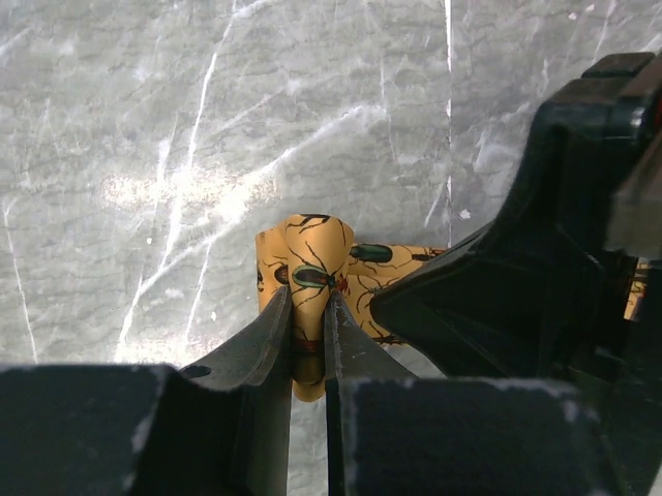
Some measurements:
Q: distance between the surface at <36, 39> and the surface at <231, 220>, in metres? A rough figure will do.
around 0.13 metres
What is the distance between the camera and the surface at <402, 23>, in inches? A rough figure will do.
around 8 inches
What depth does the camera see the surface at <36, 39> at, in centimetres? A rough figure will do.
around 19 centimetres
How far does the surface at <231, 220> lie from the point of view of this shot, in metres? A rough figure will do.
around 0.21 metres
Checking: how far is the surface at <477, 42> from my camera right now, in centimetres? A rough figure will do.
around 21 centimetres
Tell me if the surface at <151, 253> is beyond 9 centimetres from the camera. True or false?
true
